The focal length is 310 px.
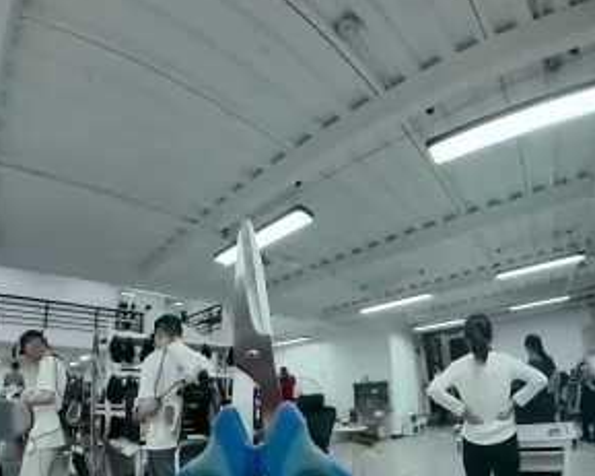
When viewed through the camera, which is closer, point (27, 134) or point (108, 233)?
point (27, 134)

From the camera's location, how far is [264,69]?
173.3cm

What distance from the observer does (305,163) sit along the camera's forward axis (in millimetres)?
2204

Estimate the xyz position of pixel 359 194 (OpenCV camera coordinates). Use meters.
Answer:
(0.550, -0.395, 2.896)

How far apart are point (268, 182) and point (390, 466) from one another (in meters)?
3.719

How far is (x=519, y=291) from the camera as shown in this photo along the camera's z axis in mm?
4318

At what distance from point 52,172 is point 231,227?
1.666 meters

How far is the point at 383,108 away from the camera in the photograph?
1885mm

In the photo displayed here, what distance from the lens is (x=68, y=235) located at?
2.828 meters

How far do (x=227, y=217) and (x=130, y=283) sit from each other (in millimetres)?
1915

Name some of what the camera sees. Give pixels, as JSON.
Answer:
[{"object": "blue handles", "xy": [258, 462]}]

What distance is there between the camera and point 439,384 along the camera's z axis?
1.607 meters

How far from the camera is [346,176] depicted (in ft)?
8.721

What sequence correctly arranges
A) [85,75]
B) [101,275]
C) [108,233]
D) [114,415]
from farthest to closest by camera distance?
[101,275]
[108,233]
[114,415]
[85,75]

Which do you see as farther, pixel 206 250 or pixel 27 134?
pixel 206 250

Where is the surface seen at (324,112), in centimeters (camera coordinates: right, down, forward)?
(17.5, -80.3, 205.1)

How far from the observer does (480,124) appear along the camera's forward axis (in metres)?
1.667

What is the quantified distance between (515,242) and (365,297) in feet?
7.420
